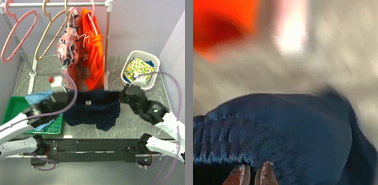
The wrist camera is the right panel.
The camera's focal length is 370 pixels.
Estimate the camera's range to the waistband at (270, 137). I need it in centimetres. 17.7 cm
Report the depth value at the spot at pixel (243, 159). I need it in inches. 6.4 in
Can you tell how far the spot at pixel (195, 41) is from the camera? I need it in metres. 0.361 m
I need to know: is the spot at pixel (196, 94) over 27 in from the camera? no
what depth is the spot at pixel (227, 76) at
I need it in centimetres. 44.2 cm
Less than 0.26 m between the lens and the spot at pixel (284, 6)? no
